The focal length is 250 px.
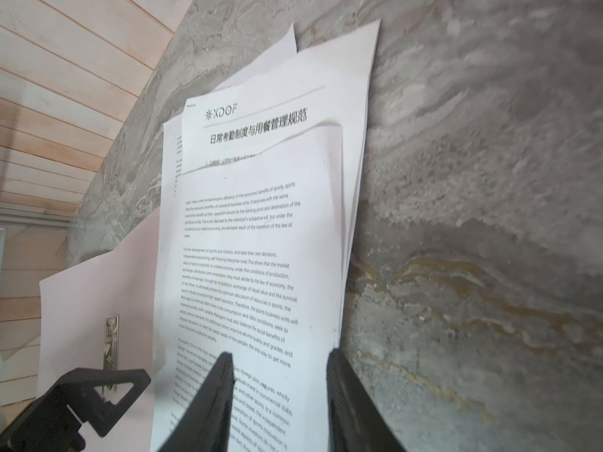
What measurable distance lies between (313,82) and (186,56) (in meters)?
0.24

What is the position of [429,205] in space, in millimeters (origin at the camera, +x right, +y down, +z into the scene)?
(61, -9, 129)

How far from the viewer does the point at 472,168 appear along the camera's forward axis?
0.397ft

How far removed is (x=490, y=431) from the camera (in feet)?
0.36

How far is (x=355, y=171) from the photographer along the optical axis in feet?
0.49

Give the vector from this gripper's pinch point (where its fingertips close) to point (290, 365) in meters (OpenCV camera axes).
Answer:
(0.003, 0.036, 0.071)

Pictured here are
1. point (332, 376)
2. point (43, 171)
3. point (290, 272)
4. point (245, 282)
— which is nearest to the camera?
point (332, 376)

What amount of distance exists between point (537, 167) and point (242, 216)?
175 millimetres

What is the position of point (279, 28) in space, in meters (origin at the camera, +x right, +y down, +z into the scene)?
(-0.020, -0.156, 0.210)

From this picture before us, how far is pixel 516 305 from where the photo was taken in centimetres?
10.8

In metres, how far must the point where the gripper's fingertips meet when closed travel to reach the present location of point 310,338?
0.07

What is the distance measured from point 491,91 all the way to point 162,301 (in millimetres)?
313

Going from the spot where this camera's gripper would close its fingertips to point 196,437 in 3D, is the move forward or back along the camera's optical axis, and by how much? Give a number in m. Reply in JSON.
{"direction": "back", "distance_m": 0.037}

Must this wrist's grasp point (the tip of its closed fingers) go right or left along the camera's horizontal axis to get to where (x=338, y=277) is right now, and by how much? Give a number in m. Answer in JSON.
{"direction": "right", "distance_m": 0.032}

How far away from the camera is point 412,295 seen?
5.09 inches

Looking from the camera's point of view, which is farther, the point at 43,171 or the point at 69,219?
the point at 69,219

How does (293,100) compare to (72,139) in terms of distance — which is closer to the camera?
(293,100)

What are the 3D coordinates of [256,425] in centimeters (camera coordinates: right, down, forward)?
(-3.2, 13.1, 17.7)

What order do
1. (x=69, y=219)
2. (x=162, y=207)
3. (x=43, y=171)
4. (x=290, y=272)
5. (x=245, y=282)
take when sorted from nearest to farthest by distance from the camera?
(x=290, y=272) → (x=245, y=282) → (x=162, y=207) → (x=43, y=171) → (x=69, y=219)

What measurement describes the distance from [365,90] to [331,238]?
8.5 centimetres

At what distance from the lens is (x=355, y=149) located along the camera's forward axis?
151 mm

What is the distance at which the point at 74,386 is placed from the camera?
0.21m

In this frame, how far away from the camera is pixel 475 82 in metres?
0.12

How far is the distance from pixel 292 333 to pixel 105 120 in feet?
1.89

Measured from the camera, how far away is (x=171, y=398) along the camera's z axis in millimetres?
239

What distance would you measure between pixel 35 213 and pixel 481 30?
40.93 inches

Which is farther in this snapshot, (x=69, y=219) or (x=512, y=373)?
(x=69, y=219)
